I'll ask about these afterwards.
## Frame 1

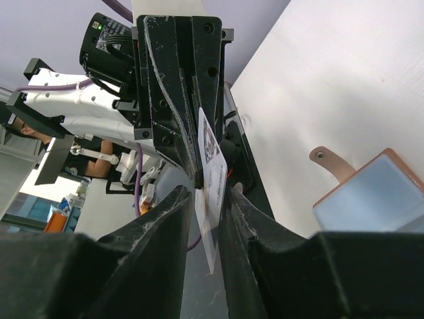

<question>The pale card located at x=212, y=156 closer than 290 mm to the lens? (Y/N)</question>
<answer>Y</answer>
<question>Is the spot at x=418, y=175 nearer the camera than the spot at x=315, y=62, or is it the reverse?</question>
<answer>The spot at x=418, y=175 is the nearer one.</answer>
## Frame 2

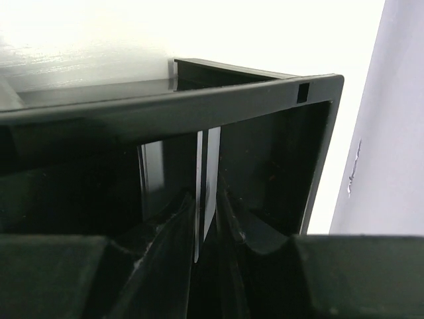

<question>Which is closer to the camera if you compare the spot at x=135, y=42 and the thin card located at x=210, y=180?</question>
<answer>It looks like the spot at x=135, y=42 is nearer.</answer>
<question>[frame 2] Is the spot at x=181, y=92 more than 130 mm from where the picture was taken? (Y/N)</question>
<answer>N</answer>
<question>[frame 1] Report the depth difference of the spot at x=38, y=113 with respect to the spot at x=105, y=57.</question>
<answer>155 mm behind.</answer>
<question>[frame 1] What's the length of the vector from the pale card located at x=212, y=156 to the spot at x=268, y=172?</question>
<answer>Just about 304 mm.</answer>
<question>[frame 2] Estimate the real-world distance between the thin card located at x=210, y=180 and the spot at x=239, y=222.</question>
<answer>Just about 78 mm.</answer>
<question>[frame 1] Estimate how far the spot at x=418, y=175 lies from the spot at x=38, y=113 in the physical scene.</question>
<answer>roughly 489 mm</answer>
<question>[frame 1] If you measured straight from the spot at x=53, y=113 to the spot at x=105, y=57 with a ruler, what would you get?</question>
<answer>Best guess: 205 mm.</answer>
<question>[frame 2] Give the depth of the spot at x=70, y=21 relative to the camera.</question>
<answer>It's roughly 105 mm from the lens.</answer>
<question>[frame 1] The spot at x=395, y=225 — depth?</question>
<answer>217 mm.</answer>
